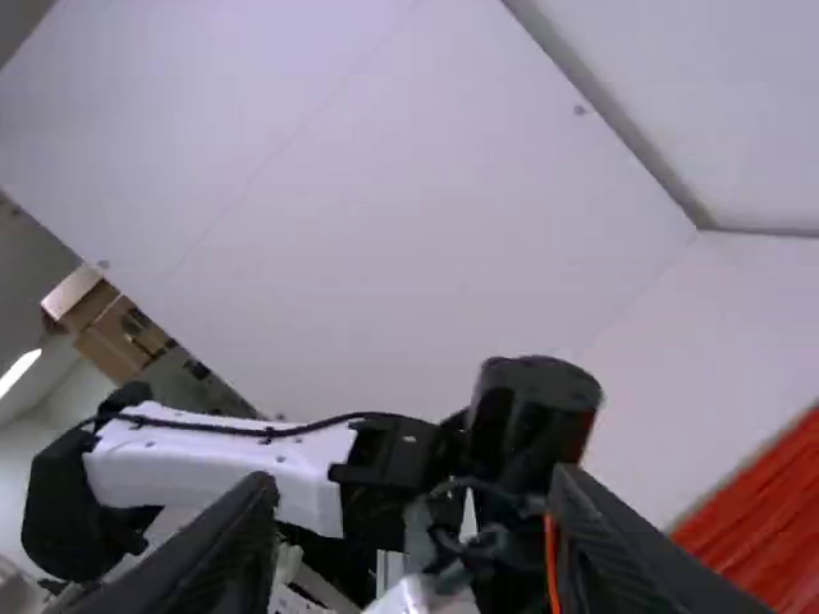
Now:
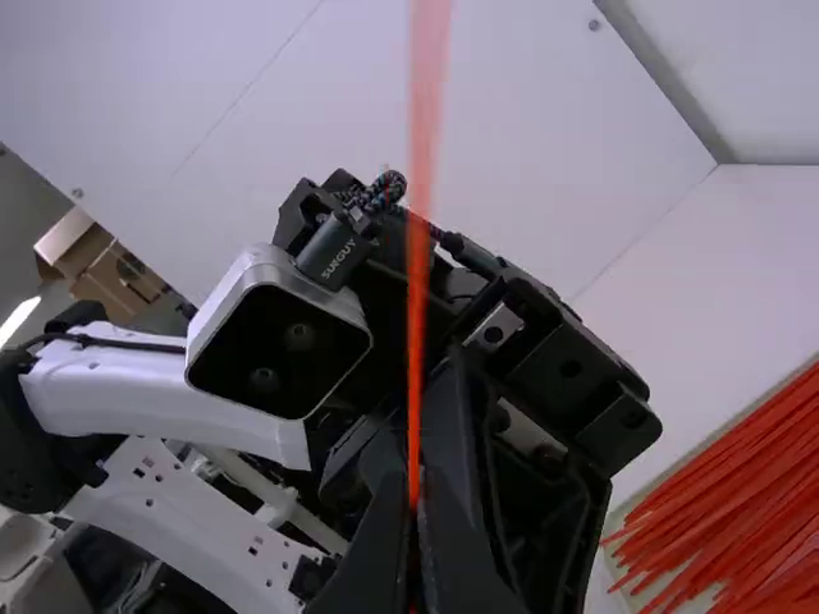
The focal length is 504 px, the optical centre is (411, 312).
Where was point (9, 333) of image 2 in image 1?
[8, 385]
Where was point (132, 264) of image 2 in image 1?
[136, 318]
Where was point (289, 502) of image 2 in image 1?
[295, 560]
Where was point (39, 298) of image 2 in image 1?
[39, 351]
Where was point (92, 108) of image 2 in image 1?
[122, 187]
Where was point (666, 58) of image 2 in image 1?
[646, 139]
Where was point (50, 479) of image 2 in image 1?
[100, 550]
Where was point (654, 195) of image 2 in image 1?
[642, 260]
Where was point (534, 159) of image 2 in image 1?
[529, 229]
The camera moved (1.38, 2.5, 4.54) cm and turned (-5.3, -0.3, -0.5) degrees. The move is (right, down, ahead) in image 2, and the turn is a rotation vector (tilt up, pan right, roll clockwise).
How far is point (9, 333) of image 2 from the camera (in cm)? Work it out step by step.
Same point in image 1: (8, 385)
Lens distortion: small
With the camera's turn undone = (8, 385) rotated by (5.3, 0.3, 0.5) degrees = (15, 334)
Parallax in x = 15 - 9 = 6 px, too small to triangulate
Depth by eye ≈ 353.5 cm
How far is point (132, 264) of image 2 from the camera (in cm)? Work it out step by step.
Same point in image 1: (136, 318)
Lens distortion: small
With the camera's turn undone = (136, 318) rotated by (5.3, 0.3, 0.5) degrees = (139, 269)
Parallax in x = 139 - 132 = 7 px, too small to triangulate
Depth by eye ≈ 248.9 cm
